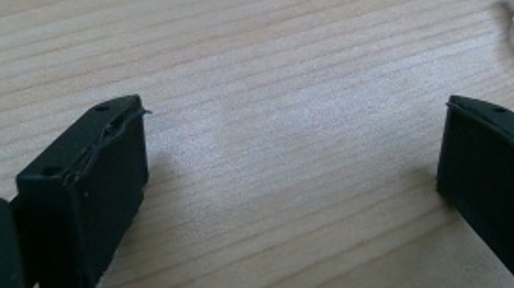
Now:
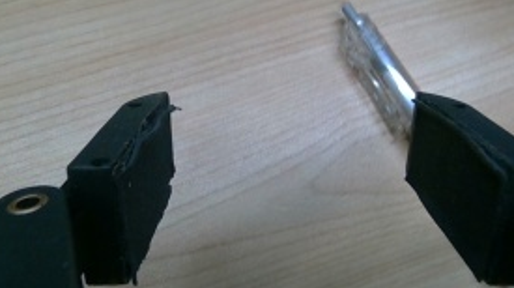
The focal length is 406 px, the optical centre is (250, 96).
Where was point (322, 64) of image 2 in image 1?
[484, 61]
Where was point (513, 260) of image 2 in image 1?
on the gripper
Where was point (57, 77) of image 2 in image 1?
[135, 66]
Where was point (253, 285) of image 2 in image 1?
out of view
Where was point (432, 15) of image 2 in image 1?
out of view
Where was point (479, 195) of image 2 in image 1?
on the gripper
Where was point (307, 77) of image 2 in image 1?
[467, 78]
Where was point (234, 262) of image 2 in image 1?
out of view
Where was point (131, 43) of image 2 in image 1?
[228, 24]
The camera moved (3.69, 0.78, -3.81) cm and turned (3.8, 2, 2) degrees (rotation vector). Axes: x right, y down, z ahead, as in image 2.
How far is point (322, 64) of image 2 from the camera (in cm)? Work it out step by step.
Same point in image 1: (484, 61)
Lens distortion: small
With the camera's turn undone = (484, 61) rotated by (-3.8, -2, -2) degrees = (464, 81)
Disparity in x = 464 − 322 = 142 px
Pixels from centre = 464 − 250 = 214 px
Depth = (focal length × move right − pixels from centre × move ahead) / disparity = (406 × 3.69 − 214 × (-3.81)) / 142 = (1498.14 − (-815.34)) / 142 = 2313.48 / 142 = 16.3 cm
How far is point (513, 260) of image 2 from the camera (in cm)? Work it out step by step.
Same point in image 1: it moves with the camera, so can't triangulate
Estimated depth ≈ 7.0 cm
